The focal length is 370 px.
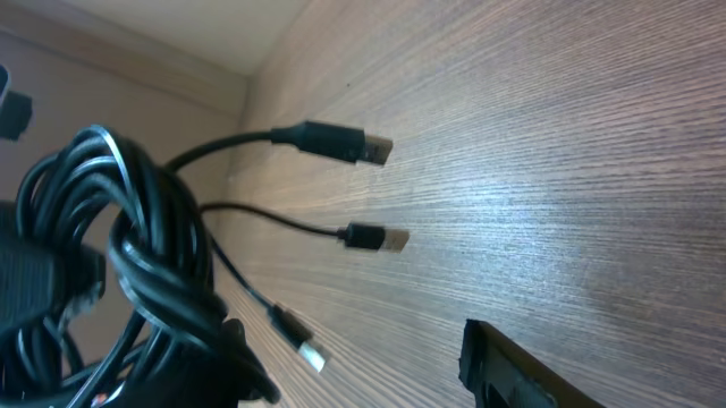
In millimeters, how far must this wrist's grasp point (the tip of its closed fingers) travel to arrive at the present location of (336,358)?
269

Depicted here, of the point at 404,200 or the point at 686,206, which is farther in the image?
the point at 404,200

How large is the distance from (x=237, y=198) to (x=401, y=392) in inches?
24.05

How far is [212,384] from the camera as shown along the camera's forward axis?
2.93 inches

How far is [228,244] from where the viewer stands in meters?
0.767

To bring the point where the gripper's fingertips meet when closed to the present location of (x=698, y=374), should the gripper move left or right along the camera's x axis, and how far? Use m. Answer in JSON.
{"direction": "right", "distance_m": 0.126}

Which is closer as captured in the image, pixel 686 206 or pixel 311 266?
pixel 686 206

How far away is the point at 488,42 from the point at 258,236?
46.5 centimetres

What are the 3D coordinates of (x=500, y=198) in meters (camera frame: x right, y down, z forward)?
(0.087, -0.003, 0.224)

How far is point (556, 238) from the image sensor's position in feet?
0.624

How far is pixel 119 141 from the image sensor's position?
0.337ft

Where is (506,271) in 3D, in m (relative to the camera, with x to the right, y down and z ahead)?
(0.084, 0.039, 0.210)

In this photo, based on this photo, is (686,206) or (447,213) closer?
(686,206)

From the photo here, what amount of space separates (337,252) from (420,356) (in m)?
0.152

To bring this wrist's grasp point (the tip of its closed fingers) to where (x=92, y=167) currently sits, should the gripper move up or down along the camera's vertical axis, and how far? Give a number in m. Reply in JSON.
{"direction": "up", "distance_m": 0.045}

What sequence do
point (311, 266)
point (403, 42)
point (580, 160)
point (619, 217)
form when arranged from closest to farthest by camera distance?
point (619, 217), point (580, 160), point (403, 42), point (311, 266)

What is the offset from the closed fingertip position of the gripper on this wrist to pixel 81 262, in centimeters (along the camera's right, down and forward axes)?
(-8.5, -1.7, 1.6)

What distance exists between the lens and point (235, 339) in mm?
86

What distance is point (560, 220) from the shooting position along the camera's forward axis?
0.623 feet

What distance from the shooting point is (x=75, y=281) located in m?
0.109

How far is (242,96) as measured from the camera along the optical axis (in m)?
0.921

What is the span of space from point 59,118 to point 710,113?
3.238 feet

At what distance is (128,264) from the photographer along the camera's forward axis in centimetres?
9.3

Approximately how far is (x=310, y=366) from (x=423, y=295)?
0.182 m

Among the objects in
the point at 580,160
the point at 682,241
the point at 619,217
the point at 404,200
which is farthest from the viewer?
the point at 404,200

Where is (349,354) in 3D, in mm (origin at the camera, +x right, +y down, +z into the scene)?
(-8, 132, 322)

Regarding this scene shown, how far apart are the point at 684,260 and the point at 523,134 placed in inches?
4.07
